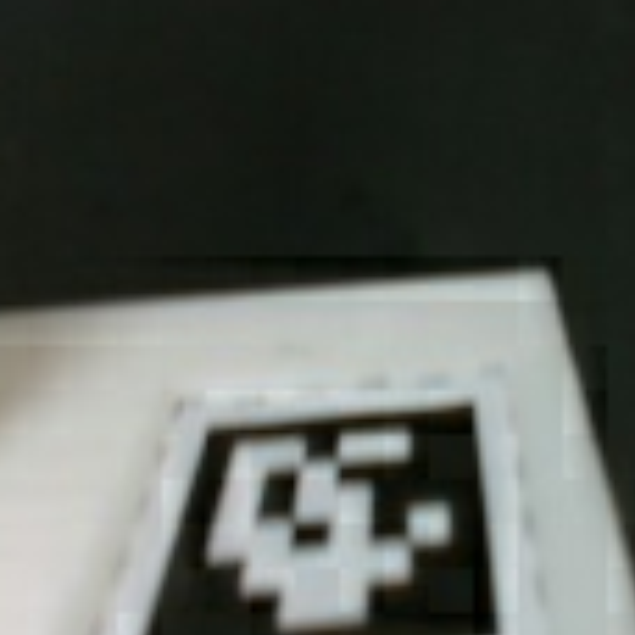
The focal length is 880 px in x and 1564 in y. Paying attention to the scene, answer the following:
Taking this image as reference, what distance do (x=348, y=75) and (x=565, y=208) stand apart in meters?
0.036

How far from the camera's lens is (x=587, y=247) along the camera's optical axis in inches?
5.37

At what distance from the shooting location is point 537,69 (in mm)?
132

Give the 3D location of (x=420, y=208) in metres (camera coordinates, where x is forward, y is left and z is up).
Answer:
(0.135, -0.016, 0.009)

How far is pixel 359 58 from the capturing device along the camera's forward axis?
0.132 metres

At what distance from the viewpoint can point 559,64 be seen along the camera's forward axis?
0.433 ft

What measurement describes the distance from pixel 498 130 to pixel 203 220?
4.5cm

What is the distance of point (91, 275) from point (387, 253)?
4.4 cm

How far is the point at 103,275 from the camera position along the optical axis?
0.449ft

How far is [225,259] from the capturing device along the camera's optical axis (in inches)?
5.38

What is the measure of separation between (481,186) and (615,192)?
0.021 m

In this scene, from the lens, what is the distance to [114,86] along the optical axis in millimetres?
133

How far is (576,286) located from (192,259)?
0.060 meters

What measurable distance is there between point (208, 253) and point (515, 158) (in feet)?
0.155

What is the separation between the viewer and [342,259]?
13.7cm

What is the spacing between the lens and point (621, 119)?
13.3cm

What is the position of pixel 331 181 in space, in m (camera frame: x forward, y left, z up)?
(0.135, -0.002, 0.012)

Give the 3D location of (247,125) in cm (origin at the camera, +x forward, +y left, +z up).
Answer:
(13.4, 1.0, 1.6)
